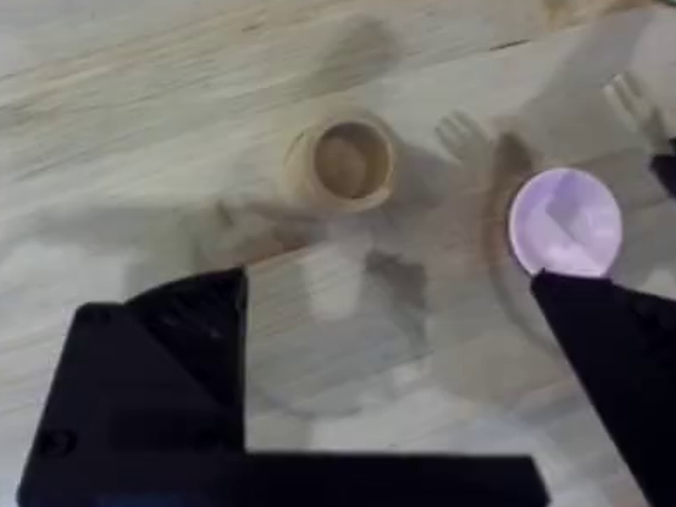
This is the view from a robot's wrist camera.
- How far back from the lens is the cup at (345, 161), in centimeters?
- 40.0 centimeters
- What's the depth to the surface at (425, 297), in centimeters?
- 42.4 centimeters
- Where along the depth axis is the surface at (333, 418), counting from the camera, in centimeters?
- 40.5 centimeters
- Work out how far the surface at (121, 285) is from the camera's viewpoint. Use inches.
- 14.7 inches
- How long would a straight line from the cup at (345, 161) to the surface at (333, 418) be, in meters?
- 0.163 meters
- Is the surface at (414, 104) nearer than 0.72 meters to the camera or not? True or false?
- true
